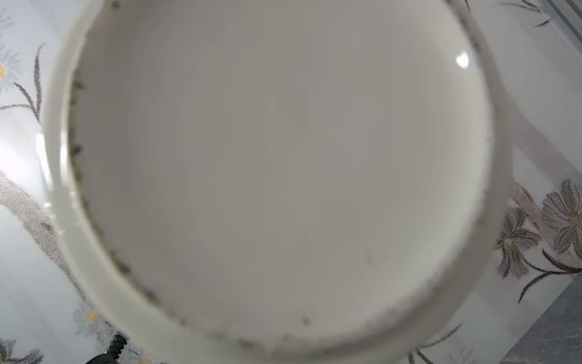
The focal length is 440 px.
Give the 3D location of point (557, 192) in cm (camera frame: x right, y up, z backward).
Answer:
(41.7, -1.3, -68.7)

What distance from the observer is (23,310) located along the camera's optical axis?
2.118 ft

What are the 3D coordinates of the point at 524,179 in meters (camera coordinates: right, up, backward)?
(0.365, 0.007, -0.686)

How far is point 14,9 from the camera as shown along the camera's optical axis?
0.644 m

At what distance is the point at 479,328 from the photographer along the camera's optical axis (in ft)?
2.226

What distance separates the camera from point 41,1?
646 millimetres

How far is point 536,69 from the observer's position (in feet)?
2.251

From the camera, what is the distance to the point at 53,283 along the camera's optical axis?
0.647 metres

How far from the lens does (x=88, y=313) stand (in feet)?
2.131

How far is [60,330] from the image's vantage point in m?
0.648

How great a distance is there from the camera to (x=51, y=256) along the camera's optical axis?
0.647m
